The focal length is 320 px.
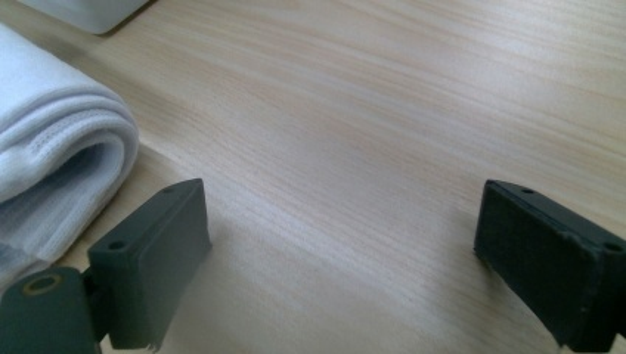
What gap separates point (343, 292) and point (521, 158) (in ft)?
0.267

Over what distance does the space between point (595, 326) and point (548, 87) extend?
10.7 cm

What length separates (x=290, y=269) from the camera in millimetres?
97

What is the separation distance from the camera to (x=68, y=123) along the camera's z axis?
0.267 feet

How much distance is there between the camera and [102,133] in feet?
0.295

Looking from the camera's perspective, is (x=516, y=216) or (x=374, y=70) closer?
(x=516, y=216)

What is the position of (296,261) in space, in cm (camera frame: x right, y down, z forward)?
(-0.5, 2.6, 9.9)

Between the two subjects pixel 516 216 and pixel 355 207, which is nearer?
pixel 516 216

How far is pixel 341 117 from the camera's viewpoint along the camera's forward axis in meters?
0.124

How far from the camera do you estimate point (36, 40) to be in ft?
0.470

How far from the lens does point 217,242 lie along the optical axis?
101 mm

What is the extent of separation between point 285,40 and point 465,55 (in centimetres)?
8.0

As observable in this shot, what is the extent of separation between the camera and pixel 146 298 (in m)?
0.060

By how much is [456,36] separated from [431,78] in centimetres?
3.1

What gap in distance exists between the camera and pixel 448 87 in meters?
0.131

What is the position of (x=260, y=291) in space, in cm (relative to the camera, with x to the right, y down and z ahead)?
(-1.5, 3.4, 9.4)

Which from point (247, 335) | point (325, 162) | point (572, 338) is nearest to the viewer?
point (572, 338)
